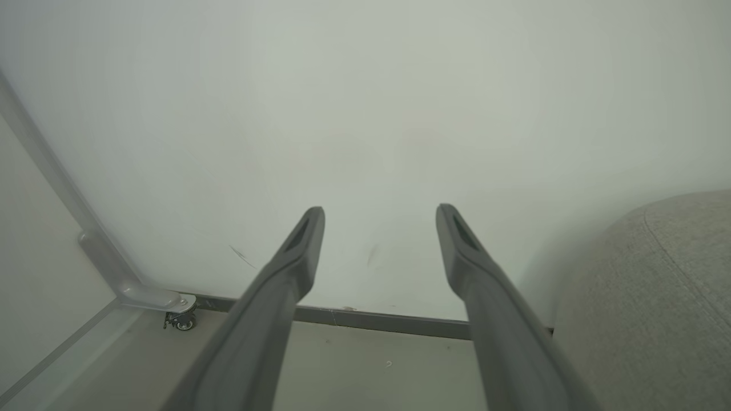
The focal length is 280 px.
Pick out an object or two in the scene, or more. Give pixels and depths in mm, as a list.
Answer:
- seat (662, 296): 191 mm
- pale wall (366, 103): 329 mm

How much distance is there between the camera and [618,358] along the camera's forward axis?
0.21 m

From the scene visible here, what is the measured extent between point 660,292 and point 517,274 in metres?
0.22

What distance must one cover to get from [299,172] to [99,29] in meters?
0.33

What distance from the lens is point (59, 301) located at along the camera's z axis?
51.8 centimetres

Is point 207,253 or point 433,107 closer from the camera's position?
point 433,107

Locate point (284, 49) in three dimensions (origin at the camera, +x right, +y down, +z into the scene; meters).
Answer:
(-0.092, -0.176, 0.317)

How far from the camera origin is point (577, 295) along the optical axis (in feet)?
0.96

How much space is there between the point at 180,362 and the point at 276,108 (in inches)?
21.57

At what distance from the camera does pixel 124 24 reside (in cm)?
34.5

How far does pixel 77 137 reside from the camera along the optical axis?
47.2cm

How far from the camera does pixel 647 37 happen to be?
0.763ft

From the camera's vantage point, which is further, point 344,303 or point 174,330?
point 174,330

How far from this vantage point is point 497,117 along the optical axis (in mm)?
302

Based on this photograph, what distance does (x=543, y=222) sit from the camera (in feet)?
1.16

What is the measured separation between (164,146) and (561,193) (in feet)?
1.85

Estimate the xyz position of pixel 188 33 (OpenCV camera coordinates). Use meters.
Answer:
(-0.215, -0.207, 0.333)
